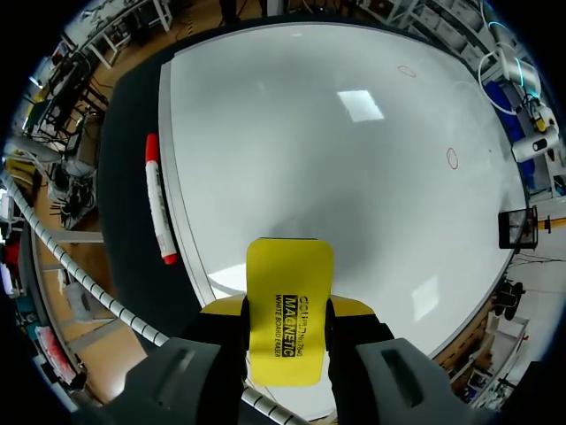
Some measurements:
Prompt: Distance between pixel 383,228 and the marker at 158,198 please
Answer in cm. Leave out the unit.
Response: 22.2

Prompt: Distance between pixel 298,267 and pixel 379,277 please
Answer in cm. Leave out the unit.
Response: 11.1

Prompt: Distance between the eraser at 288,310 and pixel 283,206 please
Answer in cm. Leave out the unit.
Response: 9.1

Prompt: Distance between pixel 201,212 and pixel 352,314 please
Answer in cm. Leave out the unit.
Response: 14.3

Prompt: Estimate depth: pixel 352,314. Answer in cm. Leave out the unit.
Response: 7.5

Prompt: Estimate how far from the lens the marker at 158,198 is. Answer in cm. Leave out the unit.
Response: 15.2

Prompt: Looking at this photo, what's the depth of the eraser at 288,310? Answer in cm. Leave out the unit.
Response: 8.9

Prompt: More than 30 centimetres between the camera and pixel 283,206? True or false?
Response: false

